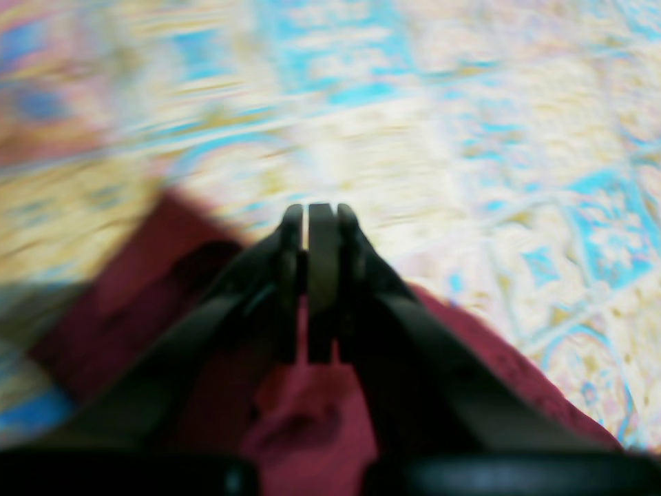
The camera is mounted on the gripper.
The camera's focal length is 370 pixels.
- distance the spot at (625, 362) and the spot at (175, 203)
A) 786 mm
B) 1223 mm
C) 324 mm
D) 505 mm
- C
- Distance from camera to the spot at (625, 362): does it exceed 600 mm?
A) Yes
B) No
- B
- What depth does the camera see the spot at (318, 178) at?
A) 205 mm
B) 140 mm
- A
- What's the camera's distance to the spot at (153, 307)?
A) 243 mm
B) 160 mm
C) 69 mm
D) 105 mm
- B
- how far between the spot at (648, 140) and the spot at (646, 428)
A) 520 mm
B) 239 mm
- B
